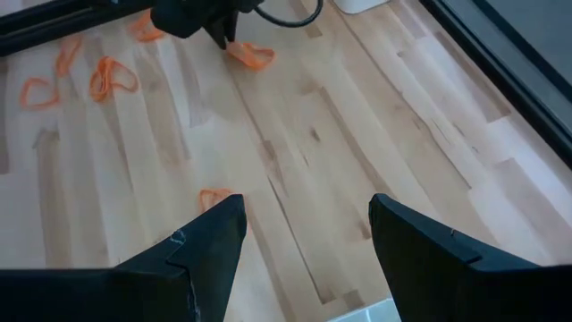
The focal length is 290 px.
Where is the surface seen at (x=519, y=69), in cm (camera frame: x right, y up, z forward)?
(34.5, 13.4, 42.1)

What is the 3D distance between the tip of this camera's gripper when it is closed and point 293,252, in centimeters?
25.8

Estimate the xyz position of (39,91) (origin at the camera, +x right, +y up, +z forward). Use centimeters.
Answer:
(-40.1, 11.2, 47.0)

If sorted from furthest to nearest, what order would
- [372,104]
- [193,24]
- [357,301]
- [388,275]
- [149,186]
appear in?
1. [372,104]
2. [149,186]
3. [193,24]
4. [357,301]
5. [388,275]

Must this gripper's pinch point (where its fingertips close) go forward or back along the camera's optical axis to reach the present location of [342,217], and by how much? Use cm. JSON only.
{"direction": "forward", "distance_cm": 25.4}

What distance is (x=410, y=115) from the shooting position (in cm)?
41.4

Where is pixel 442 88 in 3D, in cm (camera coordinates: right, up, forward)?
(23.5, 10.6, 42.8)

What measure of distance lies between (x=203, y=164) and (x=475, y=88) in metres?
0.411

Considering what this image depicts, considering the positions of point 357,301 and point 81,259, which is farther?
point 81,259

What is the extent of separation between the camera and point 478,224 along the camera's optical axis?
1.148 ft

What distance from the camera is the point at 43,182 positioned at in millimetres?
404

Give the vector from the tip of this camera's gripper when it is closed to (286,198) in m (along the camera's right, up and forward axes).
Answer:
(-0.008, -0.030, 0.268)

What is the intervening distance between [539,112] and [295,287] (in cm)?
39.9

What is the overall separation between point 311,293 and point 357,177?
15.4 cm

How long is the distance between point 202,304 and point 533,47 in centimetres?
204.4

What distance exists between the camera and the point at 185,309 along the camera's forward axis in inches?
2.18

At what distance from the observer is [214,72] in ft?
1.524

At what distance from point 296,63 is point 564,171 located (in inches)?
15.45

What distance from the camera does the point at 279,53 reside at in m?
0.472

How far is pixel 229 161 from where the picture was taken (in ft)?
1.317

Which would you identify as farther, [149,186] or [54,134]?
[54,134]

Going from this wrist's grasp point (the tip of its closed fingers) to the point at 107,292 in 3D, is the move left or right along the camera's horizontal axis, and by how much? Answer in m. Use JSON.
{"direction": "left", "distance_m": 0.032}

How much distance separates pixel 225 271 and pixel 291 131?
0.342 m

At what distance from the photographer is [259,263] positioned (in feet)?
1.140

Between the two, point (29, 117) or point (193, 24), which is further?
point (29, 117)

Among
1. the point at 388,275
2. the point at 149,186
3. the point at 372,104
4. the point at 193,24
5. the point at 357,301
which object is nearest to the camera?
the point at 388,275

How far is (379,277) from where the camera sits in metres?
0.334
